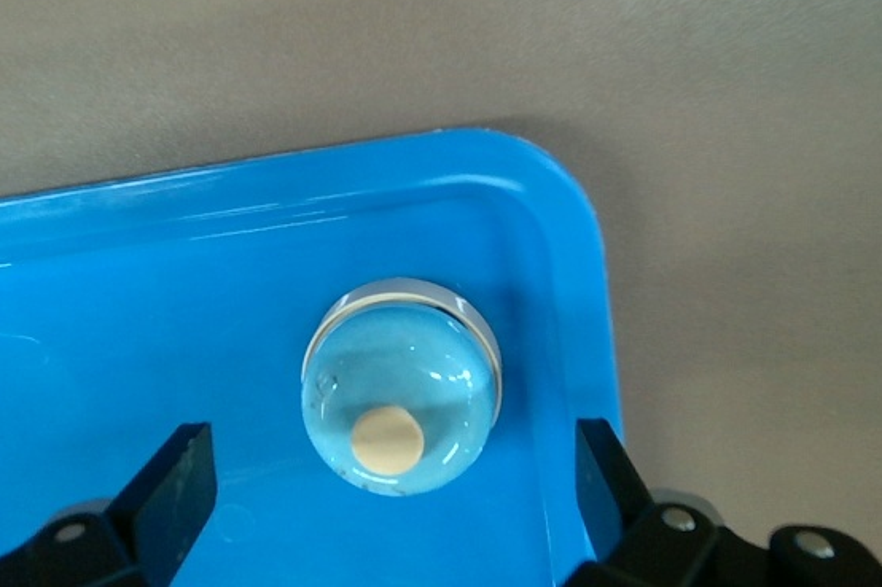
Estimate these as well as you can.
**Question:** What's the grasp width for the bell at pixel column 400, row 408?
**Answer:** 0.058 metres

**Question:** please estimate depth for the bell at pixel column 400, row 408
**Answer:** 0.167 metres

